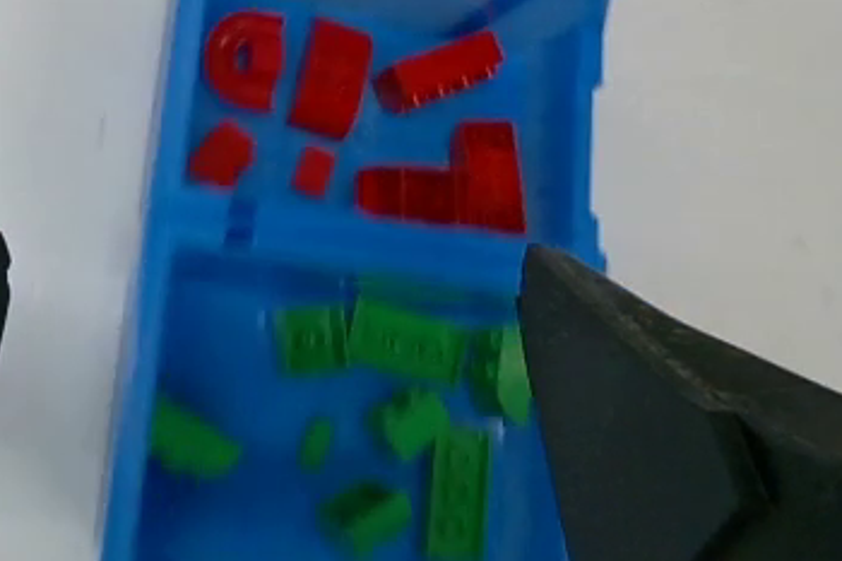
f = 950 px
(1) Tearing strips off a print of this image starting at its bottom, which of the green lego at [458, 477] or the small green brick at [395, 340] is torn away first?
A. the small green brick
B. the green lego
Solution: B.
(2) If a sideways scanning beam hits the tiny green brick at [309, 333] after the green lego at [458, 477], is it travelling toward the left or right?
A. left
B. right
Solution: A.
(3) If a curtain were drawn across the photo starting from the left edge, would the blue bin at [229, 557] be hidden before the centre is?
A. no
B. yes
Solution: B.
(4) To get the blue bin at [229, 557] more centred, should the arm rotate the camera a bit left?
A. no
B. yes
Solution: B.
